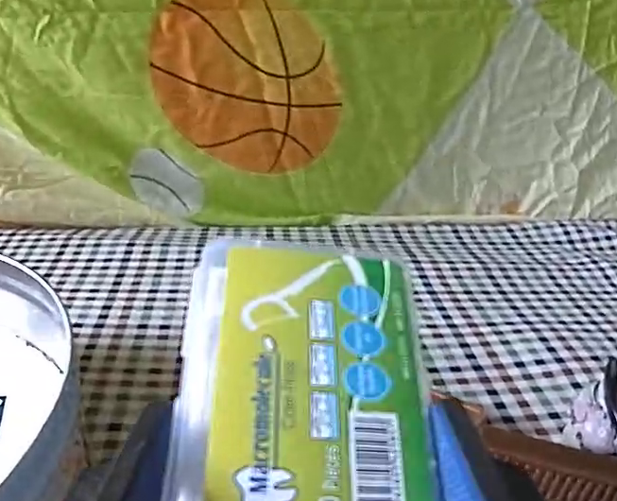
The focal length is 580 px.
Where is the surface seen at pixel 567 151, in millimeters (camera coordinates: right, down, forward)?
(253, -98, 521)

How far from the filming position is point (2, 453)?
179mm

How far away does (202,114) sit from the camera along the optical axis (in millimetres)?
444

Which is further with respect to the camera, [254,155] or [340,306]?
[254,155]

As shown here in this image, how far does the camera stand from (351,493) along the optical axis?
3.86 inches

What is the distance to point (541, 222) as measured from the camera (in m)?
0.541

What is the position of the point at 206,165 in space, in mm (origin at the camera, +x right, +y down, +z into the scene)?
(-85, -70, 472)

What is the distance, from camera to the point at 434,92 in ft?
1.559

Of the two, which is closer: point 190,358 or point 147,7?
point 190,358

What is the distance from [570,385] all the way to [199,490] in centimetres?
27.2

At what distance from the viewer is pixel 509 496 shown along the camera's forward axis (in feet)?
0.275

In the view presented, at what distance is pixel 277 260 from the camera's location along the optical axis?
137 mm

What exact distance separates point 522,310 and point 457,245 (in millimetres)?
118

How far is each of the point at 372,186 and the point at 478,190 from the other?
10.8cm

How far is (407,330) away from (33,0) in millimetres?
396

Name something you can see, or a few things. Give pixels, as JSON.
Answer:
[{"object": "green-labelled clear floss-pick box", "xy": [309, 414]}]

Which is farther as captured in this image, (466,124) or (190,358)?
(466,124)

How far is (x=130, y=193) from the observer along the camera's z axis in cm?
47.9
